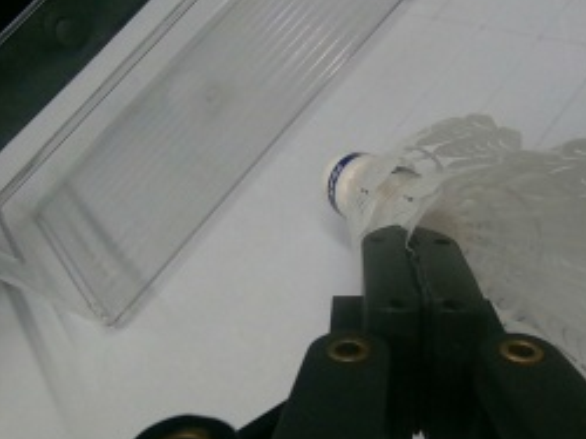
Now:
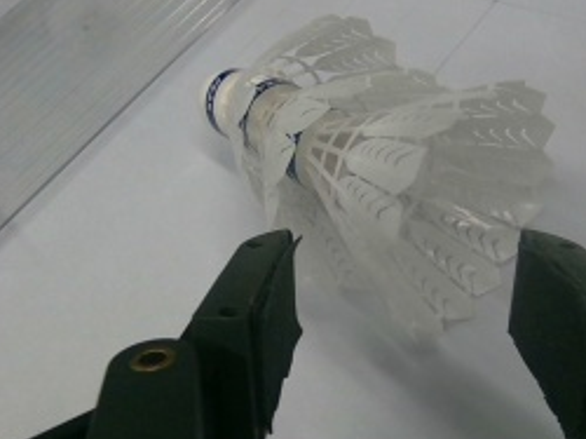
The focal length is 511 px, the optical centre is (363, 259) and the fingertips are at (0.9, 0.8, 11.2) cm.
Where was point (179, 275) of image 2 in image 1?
[296, 344]
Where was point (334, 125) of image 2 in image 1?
[446, 206]
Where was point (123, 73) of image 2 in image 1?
[242, 141]
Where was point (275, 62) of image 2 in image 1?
[396, 151]
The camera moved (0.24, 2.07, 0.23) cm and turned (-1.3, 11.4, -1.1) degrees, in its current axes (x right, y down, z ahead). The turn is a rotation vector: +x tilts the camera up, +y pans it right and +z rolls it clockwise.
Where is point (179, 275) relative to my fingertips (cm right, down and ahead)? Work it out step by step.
Match in image 1: (296, 344)
Lens distortion: small
With the camera's turn undone = (296, 344) rotated by (1.3, -11.4, 1.1) degrees = (187, 334)
Parallax in y = 334 − 275 = 59 px
Pixels from centre = 334 − 259 = 75 px
Depth = (focal length × move down − pixels from centre × move ahead) ÷ parallax = (511 × 2.07 − 75 × 0.23) ÷ 59 = (1057.77 − 17.25) ÷ 59 = 1040.52 ÷ 59 = 17.6 cm
Right of the camera = (x − centre x) × depth ÷ focal length = (179 − 363) × 17.6 ÷ 511 = -6.3 cm
Down from the camera = (y − centre y) × depth ÷ focal length = (275 − 259) × 17.6 ÷ 511 = 0.6 cm
From the fingertips = (right, down, depth) − fingertips = (-6.3, 0.6, 17.6) − (0.9, 0.8, 11.2) = (-7.2, -0.2, 6.4) cm
Would closing now pinch that exact spot? no
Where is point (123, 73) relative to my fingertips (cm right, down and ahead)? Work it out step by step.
Match in image 1: (242, 141)
Lens distortion: small
With the camera's turn undone = (242, 141) rotated by (1.3, -11.4, 1.1) degrees = (129, 116)
Parallax in y = 116 − 73 = 43 px
Pixels from centre = 116 − 259 = -143 px
Depth = (focal length × move down − pixels from centre × move ahead) ÷ parallax = (511 × 2.07 − (-143) × 0.23) ÷ 43 = (1057.77 − (-32.89)) ÷ 43 = 1090.66 ÷ 43 = 25.4 cm
Right of the camera = (x − centre x) × depth ÷ focal length = (123 − 363) × 25.4 ÷ 511 = -11.9 cm
Down from the camera = (y − centre y) × depth ÷ focal length = (73 − 259) × 25.4 ÷ 511 = -9.2 cm
From the fingertips = (right, down, depth) − fingertips = (-11.9, -9.2, 25.4) − (0.9, 0.8, 11.2) = (-12.8, -10.0, 14.2) cm
Would closing now pinch that exact spot? no
